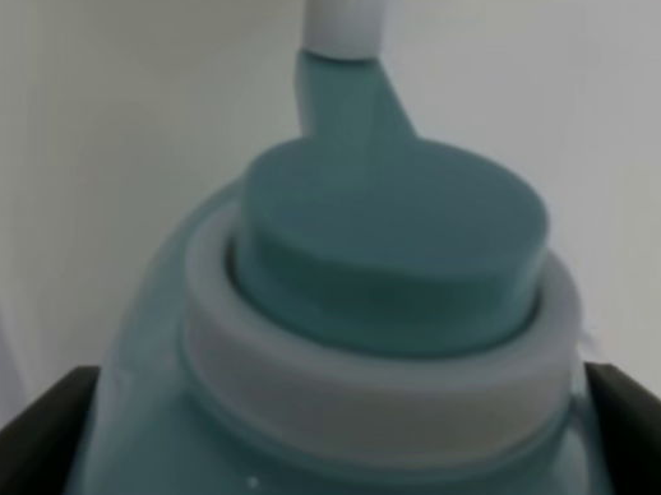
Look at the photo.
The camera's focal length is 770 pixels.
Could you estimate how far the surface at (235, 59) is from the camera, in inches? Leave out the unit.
13.4
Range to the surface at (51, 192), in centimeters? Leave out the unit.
35.5
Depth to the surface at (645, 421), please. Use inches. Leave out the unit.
4.2
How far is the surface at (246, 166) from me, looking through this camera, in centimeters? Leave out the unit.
34.3
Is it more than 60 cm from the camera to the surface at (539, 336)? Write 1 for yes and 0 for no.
0
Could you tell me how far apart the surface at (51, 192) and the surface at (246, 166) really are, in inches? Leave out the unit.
3.7
